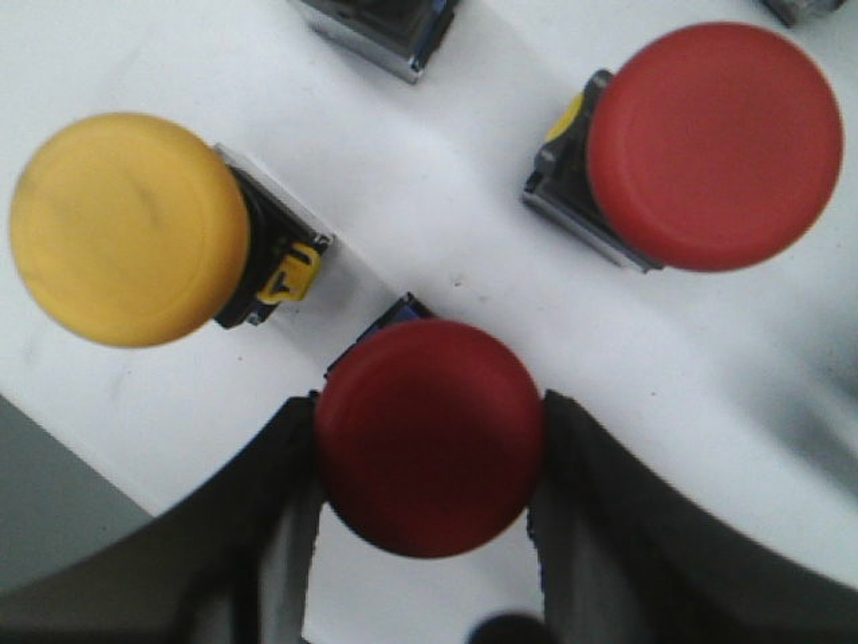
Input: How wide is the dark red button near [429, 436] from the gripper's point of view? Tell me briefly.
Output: Around 3.9 cm across.
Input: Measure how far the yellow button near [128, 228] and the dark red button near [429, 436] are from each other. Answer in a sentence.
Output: It comes to 5.9 cm.
